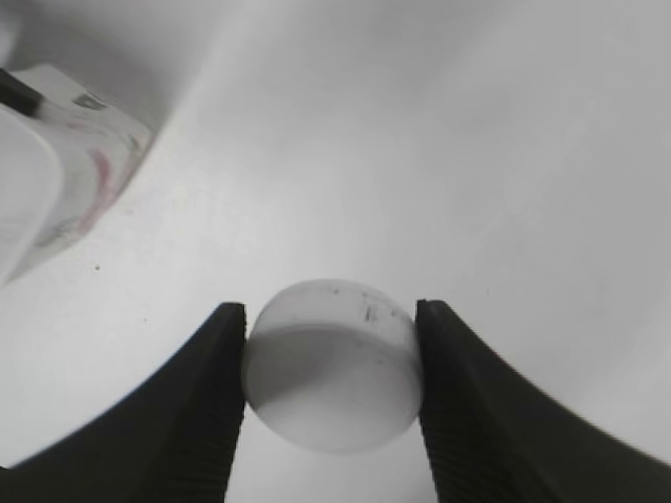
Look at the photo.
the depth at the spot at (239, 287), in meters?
roughly 0.252 meters

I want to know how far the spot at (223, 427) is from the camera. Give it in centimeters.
roughly 9.7 centimeters

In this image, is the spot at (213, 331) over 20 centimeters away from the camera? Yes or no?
no

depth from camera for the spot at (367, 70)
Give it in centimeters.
roughly 22.3 centimeters

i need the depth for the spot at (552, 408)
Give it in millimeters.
roughly 76 millimeters

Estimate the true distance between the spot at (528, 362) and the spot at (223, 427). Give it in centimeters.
roughly 22.5 centimeters

